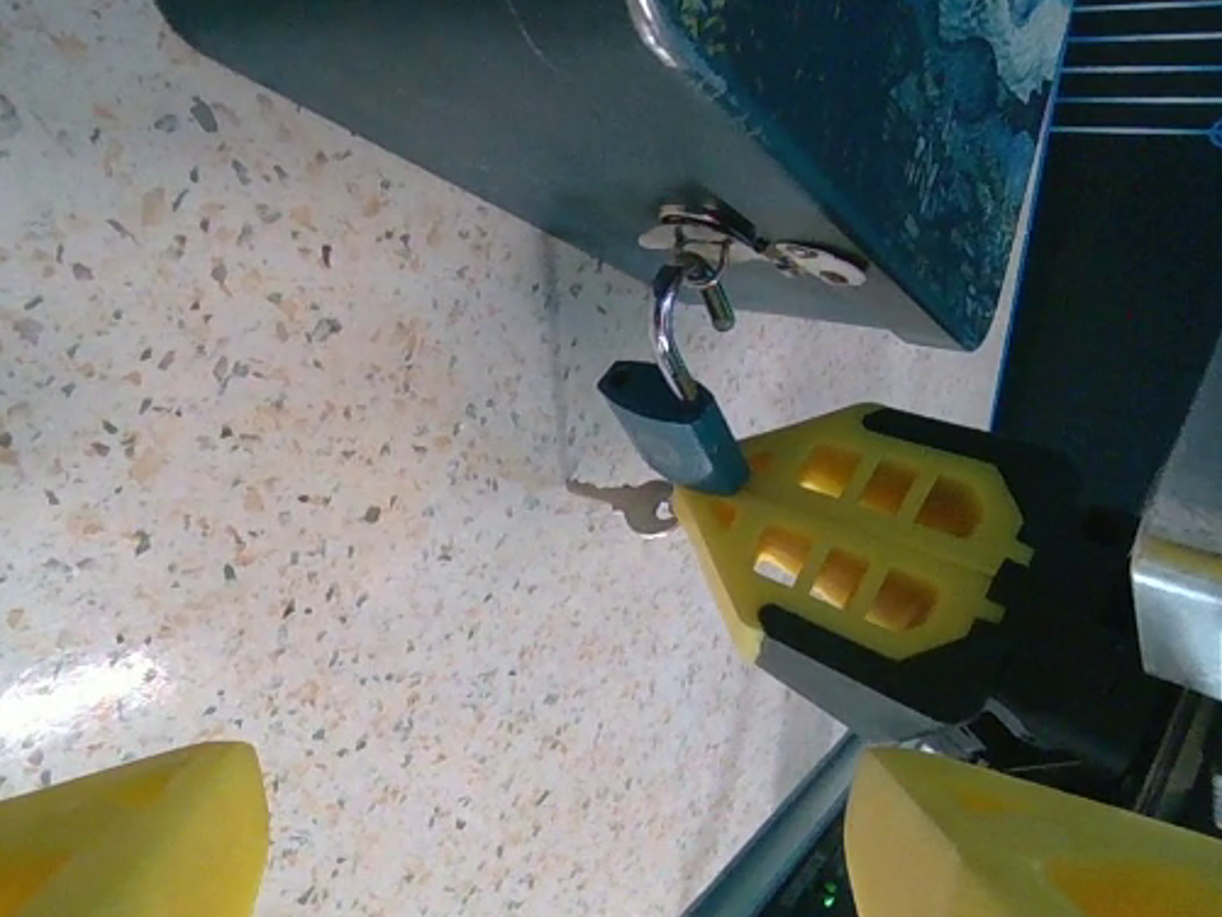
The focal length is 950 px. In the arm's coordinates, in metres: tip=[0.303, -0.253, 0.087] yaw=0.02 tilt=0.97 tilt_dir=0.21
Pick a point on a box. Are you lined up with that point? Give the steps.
Box: at (396, 8)
Going straight down, the gripper lands at: (120, 590)
Gap right in the image ≈ 0.012 m
Gap up in the image ≈ 0.074 m
Image right, in the arm's axes = (cos(yaw), sin(yaw)) = (cos(0.02), sin(0.02)) = (1.000, 0.020)
Image up, in the arm's axes = (-sin(yaw), cos(yaw)) = (-0.020, 1.000)
Move = gap right × image right + gap up × image up = 0.012 × (1.000, 0.020) + 0.074 × (-0.020, 1.000) = (0.011, 0.074) m
New position = tip + move = (0.303, -0.253) + (0.011, 0.074) = (0.314, -0.179) m
Length of the move = √(0.011² + 0.074²) = 0.075 m
Lined up (within 0.02 m)? 0.075 ≥ 0.02, so no
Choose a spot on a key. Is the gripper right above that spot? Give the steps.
Key: at (620, 501)
Going straight down, the gripper lands at: (120, 590)
Gap right in the image ≈ 0.112 m
Gap up in the image ≈ -0.018 m (measured parallel to the ground, though from here the point appears above the landing spot)
Image right, in the arm's axes = (cos(yaw), sin(yaw)) = (cos(0.02), sin(0.02)) = (1.000, 0.020)
Image up, in the arm's axes = (-sin(yaw), cos(yaw)) = (-0.020, 1.000)
Move = gap right × image right + gap up × image up = 0.112 × (1.000, 0.020) + (-0.018) × (-0.020, 1.000) = (0.112, -0.016) m
New position = tip + move = (0.303, -0.253) + (0.112, -0.016) = (0.415, -0.269) m
Length of the move = √(0.112² + (-0.016)²) = 0.113 m
Lined up (within 0.02 m)? 0.113 ≥ 0.02, so no
